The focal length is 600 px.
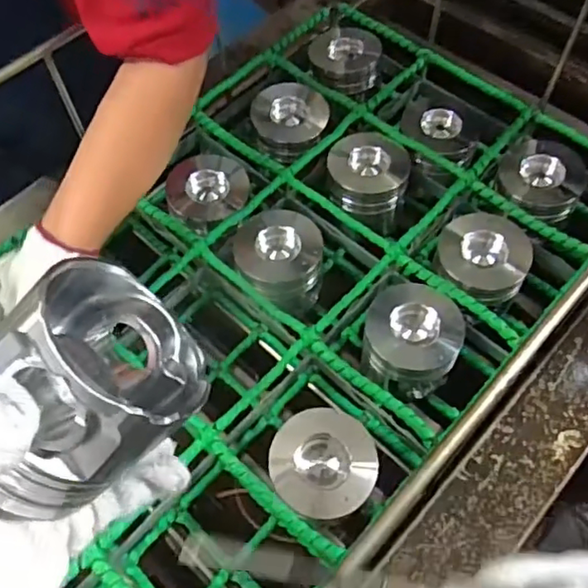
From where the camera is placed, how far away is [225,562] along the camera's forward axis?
1.875 ft

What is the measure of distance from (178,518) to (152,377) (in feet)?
1.084

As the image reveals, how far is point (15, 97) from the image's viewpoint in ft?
2.312

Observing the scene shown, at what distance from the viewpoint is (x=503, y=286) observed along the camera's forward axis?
2.042 feet

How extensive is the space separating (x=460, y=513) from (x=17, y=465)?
1.390 feet

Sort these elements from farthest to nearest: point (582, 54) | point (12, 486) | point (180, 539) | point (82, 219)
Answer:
point (582, 54)
point (180, 539)
point (82, 219)
point (12, 486)

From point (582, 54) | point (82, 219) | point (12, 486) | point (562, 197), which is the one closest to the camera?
point (12, 486)

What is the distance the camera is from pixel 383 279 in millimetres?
651

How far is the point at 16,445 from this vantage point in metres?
0.253

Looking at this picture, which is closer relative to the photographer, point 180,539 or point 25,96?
point 180,539

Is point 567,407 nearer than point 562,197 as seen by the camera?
Yes

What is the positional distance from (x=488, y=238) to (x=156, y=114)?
1.149 ft

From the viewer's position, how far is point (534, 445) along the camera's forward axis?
0.588m

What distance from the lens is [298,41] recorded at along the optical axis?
2.652 ft

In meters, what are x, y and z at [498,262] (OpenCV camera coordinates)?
(0.213, -0.033, 0.630)

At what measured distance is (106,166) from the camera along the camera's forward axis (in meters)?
0.514

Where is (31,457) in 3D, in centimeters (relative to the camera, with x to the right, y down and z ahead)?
(-11.3, 7.1, 26.1)

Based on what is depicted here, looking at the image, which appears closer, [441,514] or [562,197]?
[441,514]

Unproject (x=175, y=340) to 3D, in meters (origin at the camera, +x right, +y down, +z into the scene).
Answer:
(-0.063, 0.025, 0.323)

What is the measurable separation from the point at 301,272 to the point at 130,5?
29.5cm

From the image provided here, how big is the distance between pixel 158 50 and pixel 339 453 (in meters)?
0.378

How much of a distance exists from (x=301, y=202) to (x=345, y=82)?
8.13 inches

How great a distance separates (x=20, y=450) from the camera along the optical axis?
25.4 centimetres
